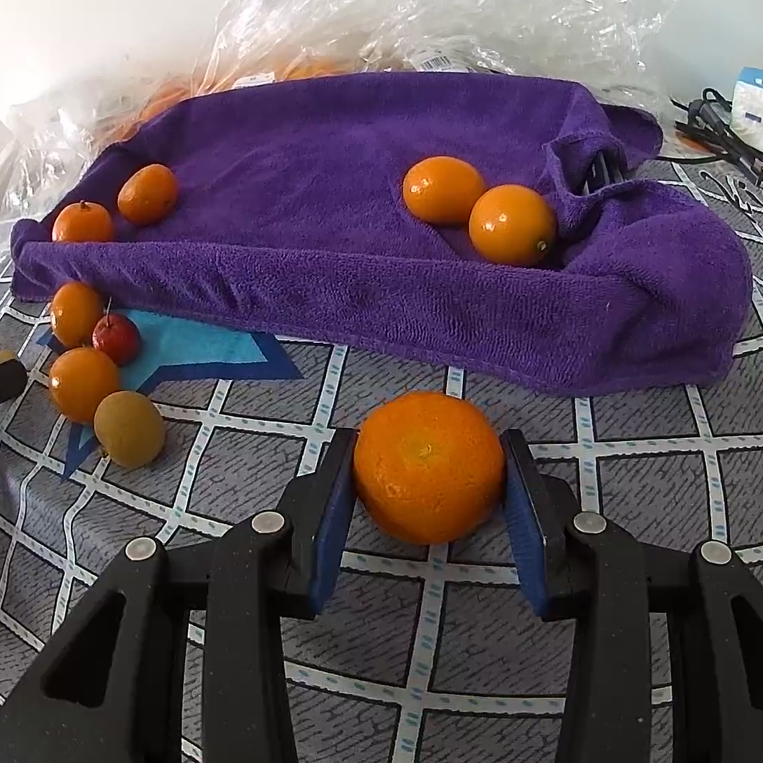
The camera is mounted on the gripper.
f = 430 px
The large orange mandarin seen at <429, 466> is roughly 37 millimeters across.
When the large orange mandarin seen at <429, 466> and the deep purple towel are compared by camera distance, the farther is the deep purple towel.
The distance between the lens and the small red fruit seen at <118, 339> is 149 millimeters.
